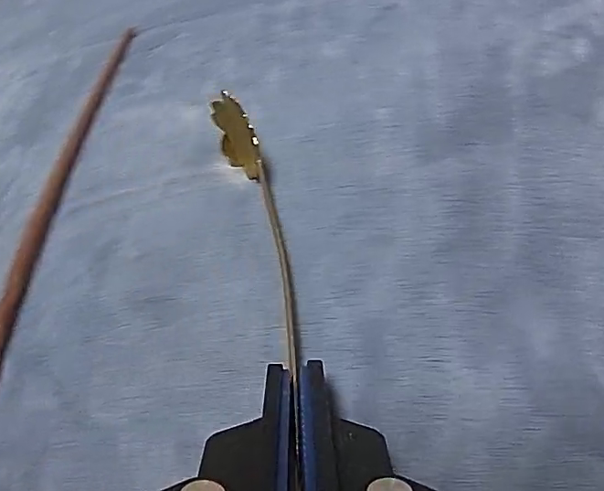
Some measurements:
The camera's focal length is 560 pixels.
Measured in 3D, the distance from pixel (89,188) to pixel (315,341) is 0.10 meters.
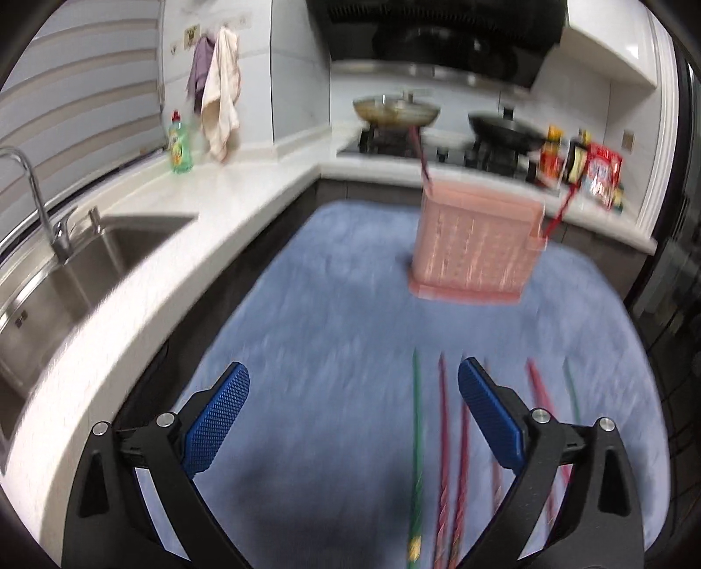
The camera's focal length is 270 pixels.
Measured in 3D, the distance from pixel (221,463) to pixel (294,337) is 0.17 meters.
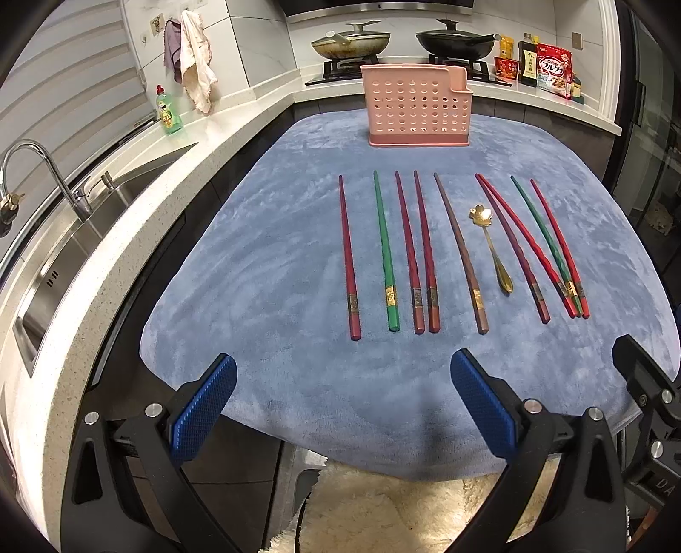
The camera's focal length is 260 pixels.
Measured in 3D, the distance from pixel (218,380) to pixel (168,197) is 0.34 meters.
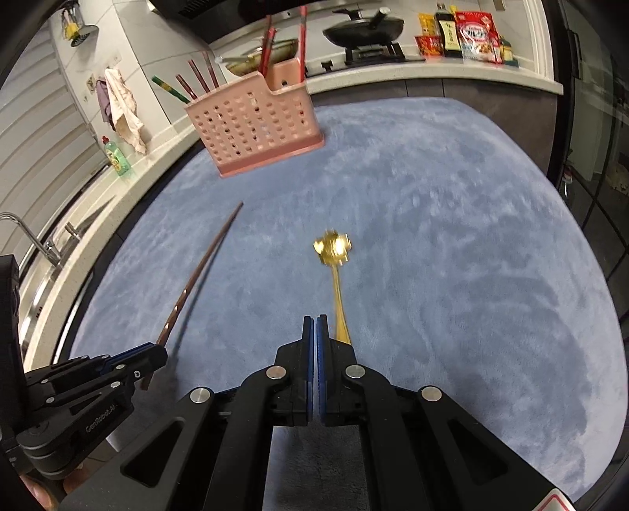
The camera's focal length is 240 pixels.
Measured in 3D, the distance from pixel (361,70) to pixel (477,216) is 0.62 meters.
